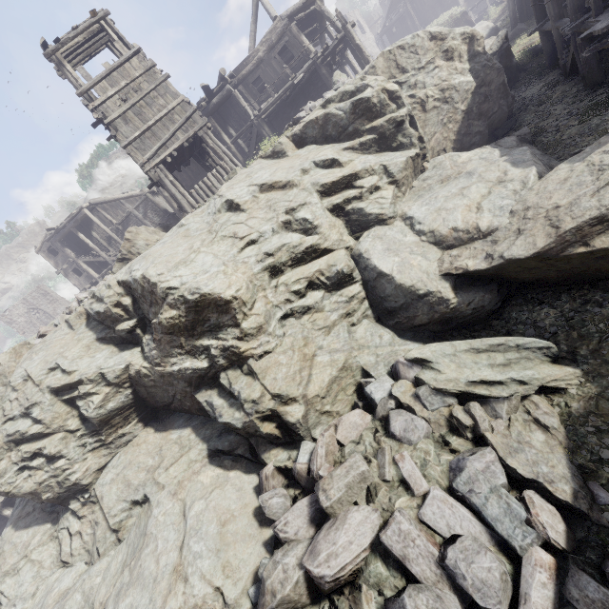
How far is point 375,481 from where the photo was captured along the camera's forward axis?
204 inches

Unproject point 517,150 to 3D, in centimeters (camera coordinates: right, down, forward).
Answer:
(658, -475, 941)

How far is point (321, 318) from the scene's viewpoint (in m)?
7.83

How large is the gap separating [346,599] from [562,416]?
447 centimetres

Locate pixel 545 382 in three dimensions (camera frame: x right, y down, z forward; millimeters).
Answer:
(4178, 1343, 5273)

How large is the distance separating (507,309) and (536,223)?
2074 millimetres

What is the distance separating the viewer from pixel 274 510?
6180 millimetres

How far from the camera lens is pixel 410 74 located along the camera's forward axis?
1214 centimetres

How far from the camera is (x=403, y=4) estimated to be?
3816cm

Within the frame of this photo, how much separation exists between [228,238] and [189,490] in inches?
257

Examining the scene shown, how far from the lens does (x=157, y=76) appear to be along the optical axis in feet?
45.0

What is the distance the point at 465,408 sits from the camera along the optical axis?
5410 mm

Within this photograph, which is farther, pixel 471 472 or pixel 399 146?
pixel 399 146

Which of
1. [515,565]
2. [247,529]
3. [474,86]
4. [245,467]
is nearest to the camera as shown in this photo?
[515,565]

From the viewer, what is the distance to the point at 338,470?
547 cm

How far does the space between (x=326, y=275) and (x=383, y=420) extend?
148 inches

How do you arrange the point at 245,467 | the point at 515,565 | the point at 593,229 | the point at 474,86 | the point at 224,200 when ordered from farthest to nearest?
1. the point at 474,86
2. the point at 224,200
3. the point at 245,467
4. the point at 593,229
5. the point at 515,565

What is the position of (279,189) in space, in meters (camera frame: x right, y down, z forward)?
(-0.73, -3.31, 8.80)

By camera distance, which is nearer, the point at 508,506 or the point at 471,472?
the point at 508,506

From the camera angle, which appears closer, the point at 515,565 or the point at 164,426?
the point at 515,565

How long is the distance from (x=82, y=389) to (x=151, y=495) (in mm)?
3413

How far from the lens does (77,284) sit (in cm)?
3188

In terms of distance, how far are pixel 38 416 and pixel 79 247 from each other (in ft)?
99.7
